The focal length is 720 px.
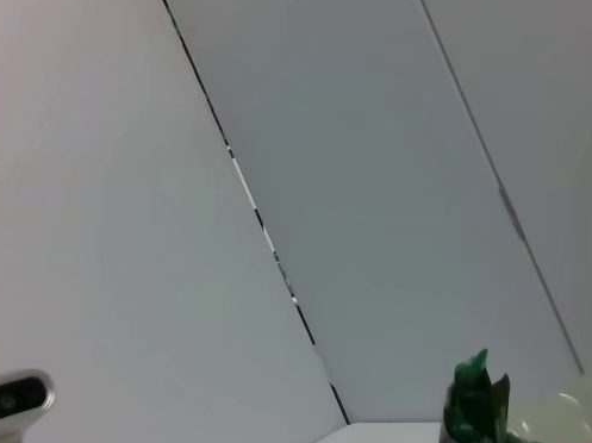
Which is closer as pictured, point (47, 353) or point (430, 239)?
point (430, 239)

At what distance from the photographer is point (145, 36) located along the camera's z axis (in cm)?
94.1

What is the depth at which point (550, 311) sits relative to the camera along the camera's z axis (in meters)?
0.601

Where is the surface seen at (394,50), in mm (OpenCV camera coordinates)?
(89, -153, 652)

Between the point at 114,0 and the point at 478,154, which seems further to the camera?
the point at 114,0

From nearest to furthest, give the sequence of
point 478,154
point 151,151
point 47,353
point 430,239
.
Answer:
point 478,154 < point 430,239 < point 47,353 < point 151,151

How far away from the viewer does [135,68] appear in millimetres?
923

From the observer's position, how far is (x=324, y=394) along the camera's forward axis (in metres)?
0.940

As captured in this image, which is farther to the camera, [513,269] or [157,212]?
[157,212]

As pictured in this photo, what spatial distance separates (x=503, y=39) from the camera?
55.4 cm

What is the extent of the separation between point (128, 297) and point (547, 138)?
1.691 feet

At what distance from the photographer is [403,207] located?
0.711m

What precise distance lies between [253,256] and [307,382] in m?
0.179

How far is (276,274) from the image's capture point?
947mm

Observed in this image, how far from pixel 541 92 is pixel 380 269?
0.293m

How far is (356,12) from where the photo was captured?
67.6cm

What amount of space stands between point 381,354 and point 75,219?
15.23 inches

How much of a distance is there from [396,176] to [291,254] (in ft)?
0.833

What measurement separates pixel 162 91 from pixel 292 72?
0.723 feet

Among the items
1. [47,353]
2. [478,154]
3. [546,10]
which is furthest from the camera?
[47,353]

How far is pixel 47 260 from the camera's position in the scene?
821mm

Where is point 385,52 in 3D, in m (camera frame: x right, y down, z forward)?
(0.081, -0.153, 0.661)

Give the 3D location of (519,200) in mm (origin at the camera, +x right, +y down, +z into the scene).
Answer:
(184, -17, 590)
